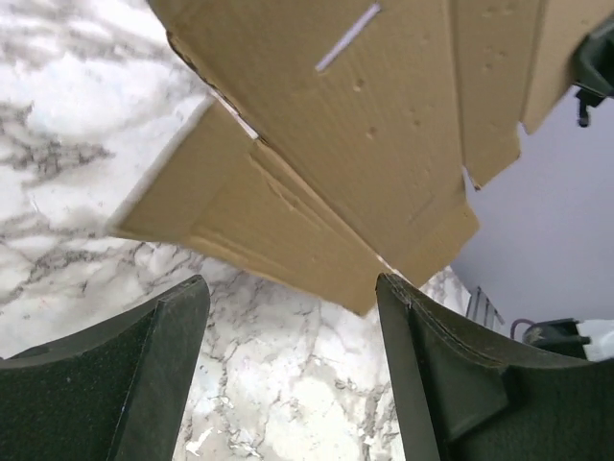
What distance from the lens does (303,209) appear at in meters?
0.182

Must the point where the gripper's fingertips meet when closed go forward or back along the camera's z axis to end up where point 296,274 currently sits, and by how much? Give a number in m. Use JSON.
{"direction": "forward", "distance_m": 0.068}

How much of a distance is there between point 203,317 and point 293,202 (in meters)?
0.065

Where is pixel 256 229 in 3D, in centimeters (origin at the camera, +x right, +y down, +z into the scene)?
(-2.4, -0.3, 17.1)

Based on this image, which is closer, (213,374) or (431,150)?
(431,150)

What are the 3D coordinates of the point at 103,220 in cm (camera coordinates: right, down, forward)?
(-13.7, -1.0, 24.7)

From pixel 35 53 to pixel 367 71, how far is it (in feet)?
0.903

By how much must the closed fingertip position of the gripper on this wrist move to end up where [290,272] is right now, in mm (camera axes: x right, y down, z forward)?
(-4, 2, 62)

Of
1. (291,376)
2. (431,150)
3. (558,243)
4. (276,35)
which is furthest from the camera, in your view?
(558,243)

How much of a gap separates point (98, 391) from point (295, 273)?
149mm

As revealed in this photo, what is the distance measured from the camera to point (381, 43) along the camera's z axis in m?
0.140

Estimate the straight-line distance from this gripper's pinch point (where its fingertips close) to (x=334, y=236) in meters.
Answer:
0.071

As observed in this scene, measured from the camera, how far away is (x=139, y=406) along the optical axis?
8.8 centimetres

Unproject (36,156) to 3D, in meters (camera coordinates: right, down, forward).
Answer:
(-0.174, -0.051, 0.237)

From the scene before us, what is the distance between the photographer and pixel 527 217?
693 millimetres

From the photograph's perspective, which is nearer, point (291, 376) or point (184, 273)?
point (184, 273)

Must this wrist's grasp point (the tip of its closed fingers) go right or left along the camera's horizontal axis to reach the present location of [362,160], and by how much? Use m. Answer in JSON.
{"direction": "right", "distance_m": 0.033}

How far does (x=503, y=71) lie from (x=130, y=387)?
22.1cm

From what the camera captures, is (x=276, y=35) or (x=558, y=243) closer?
(x=276, y=35)

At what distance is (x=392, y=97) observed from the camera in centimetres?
16.5

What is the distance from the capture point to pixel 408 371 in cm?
10.7

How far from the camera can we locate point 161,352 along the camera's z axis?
0.101 metres

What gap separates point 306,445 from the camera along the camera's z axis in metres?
0.269

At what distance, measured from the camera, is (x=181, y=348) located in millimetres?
116

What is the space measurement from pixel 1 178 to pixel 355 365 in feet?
1.008

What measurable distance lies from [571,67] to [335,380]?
0.302m

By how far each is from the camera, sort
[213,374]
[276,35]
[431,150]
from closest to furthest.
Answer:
[276,35]
[431,150]
[213,374]
